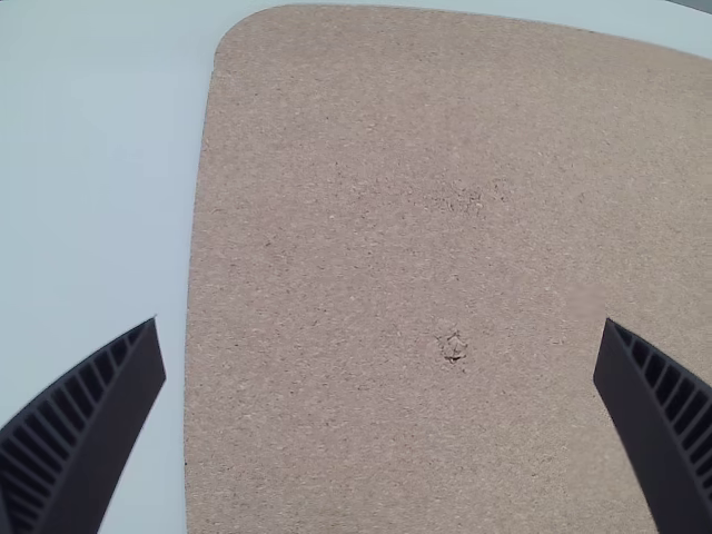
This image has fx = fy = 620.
Does the surface at 613,115 sit beyond the 40 centimeters mark from the camera? -> No.
Let me know whether the surface at 473,279 is farther from the camera than 20 centimeters. -> Yes.
what depth is the surface at 81,127 at
I need it in centimetres. Just the number. -> 28.1
What distance is the surface at 185,198 from the camera at? I need it in centimetres. Just the number. -> 27.8
From the viewpoint of this shot, is the surface at 530,48 under 23 centimeters away? -> No.
What's the camera's distance to the surface at 438,214? I need it in centimetres. Just the number. -> 28.7
